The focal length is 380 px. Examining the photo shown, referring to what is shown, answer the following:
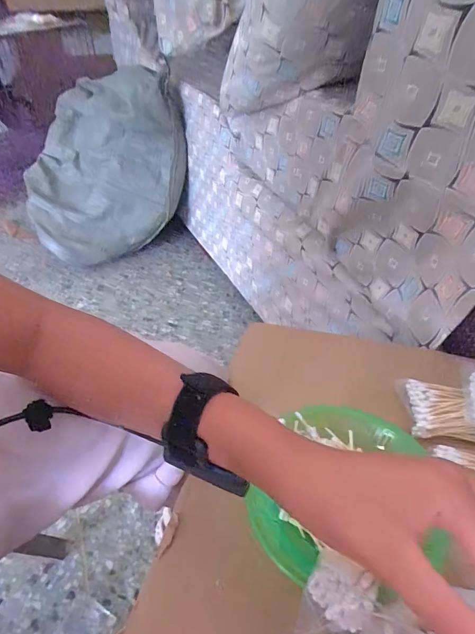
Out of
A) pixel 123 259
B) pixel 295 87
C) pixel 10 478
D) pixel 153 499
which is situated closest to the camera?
pixel 10 478

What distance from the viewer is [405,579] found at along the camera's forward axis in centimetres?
16.8

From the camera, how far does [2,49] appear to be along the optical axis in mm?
2172

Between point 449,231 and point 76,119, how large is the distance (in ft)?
4.27

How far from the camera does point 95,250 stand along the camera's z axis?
4.414 feet

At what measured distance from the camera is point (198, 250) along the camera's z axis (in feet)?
4.75

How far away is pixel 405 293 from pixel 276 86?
1.380 ft

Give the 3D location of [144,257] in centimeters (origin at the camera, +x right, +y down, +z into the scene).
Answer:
(-35.2, -22.4, 143.5)

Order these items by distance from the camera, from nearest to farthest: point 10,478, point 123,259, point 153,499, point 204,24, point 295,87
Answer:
point 10,478 < point 153,499 < point 295,87 < point 204,24 < point 123,259

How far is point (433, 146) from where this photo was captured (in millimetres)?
424

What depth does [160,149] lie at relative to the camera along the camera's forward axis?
4.128 ft

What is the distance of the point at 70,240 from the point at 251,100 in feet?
2.81

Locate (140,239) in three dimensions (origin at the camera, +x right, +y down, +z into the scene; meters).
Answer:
(-0.348, -0.277, 1.352)

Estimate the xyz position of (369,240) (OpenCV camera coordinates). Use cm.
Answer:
(20.3, -11.7, 59.2)

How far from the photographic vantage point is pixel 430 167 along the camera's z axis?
43.7 cm

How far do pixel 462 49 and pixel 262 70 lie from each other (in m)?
0.37

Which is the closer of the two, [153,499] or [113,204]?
[153,499]

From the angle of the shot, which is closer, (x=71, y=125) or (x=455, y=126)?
(x=455, y=126)

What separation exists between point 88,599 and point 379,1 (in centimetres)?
100.9

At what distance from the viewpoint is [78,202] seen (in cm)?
133.9

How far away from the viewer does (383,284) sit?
598 mm

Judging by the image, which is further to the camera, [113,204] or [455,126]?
[113,204]

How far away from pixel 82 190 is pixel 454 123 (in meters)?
1.23
